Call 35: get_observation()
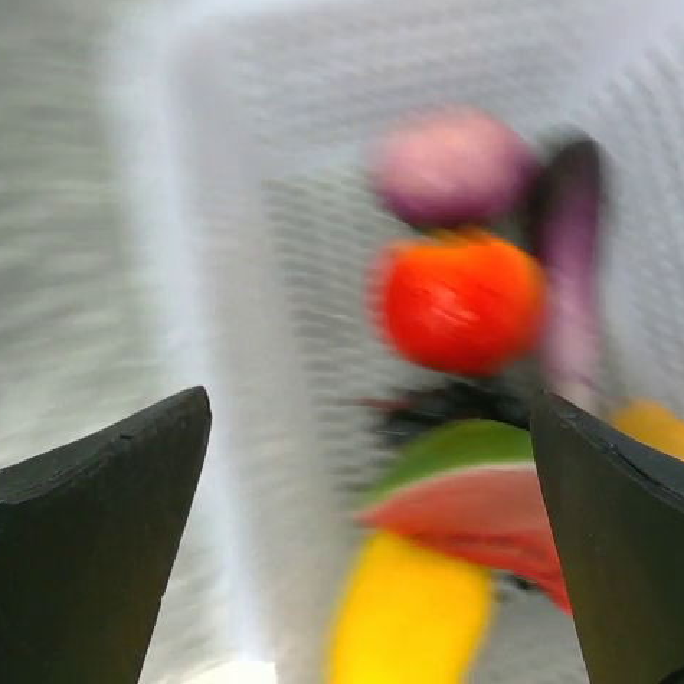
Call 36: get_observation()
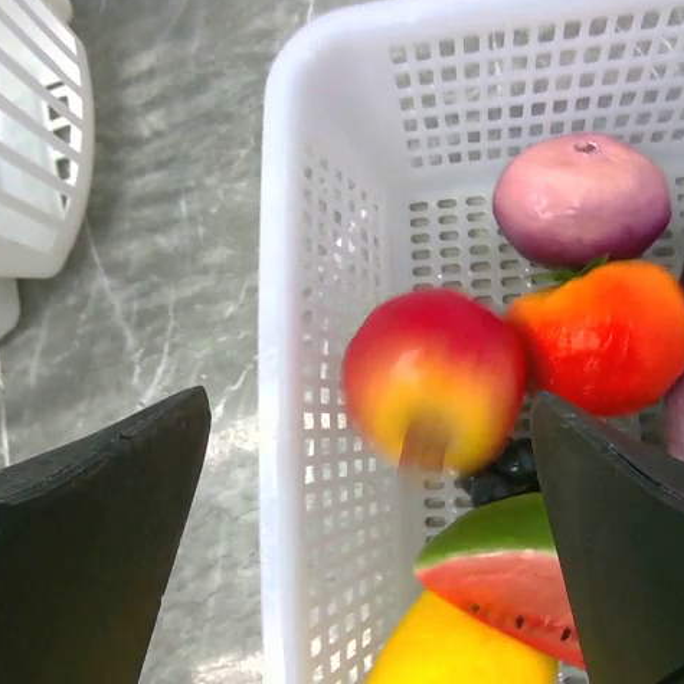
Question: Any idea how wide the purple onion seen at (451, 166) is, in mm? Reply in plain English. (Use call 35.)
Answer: My estimate is 59 mm.

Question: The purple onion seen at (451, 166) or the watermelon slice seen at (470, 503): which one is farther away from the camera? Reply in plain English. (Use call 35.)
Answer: I'd go with the purple onion.

